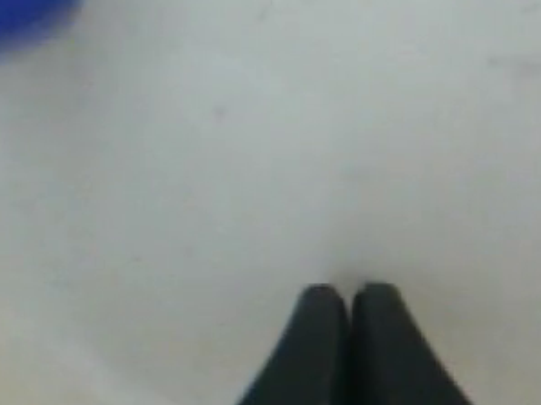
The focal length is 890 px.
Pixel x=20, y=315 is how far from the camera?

15.2 centimeters

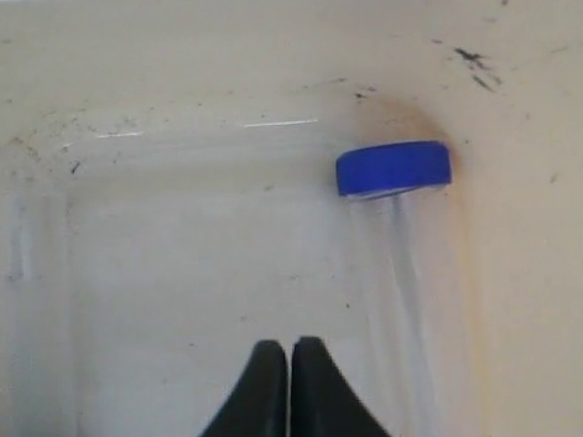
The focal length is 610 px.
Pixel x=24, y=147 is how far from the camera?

19.1 centimeters

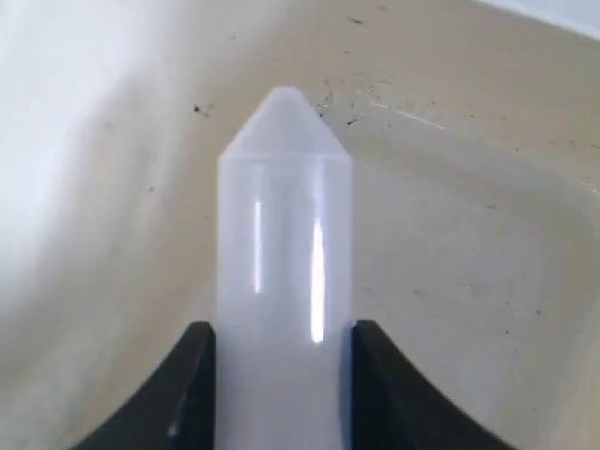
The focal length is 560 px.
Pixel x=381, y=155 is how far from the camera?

21.8 centimeters

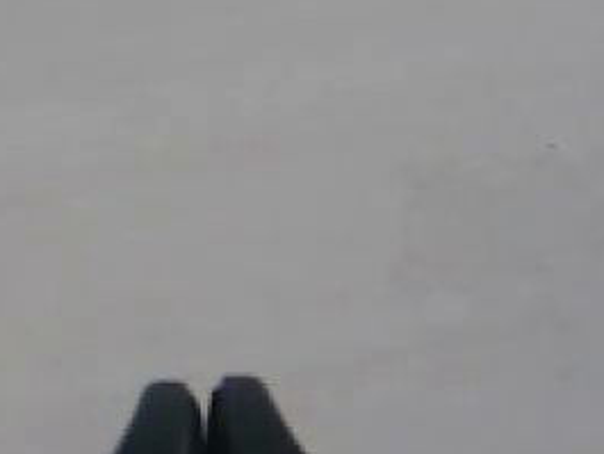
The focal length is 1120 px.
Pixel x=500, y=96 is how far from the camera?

48.3 centimeters

